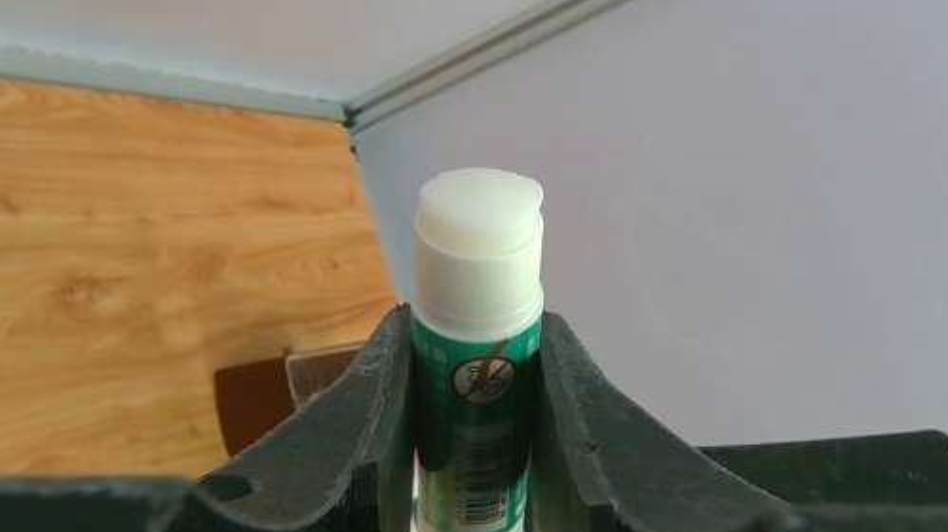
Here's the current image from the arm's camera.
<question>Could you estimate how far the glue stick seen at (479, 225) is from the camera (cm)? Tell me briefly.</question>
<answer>Approximately 10.7 cm.</answer>
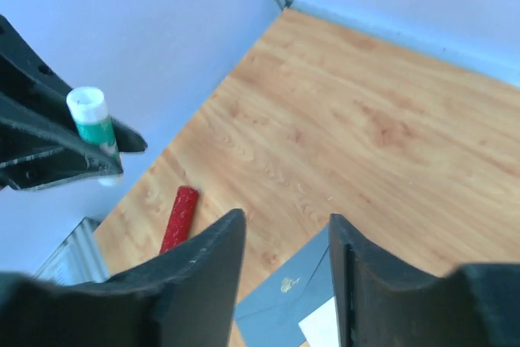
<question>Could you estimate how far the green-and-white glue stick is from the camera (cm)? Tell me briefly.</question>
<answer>Approximately 19.3 cm.</answer>
